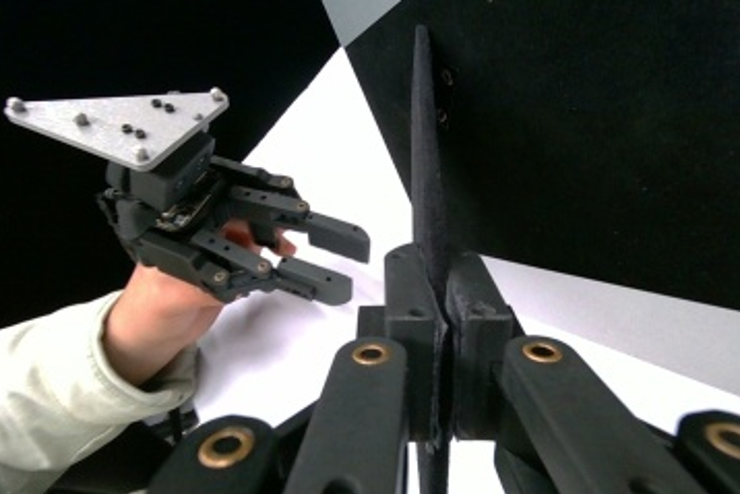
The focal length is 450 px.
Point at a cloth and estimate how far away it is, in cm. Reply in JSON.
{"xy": [44, 404], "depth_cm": 31.4}
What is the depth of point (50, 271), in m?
0.867
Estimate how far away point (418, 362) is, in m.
0.077
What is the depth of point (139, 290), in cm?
28.4
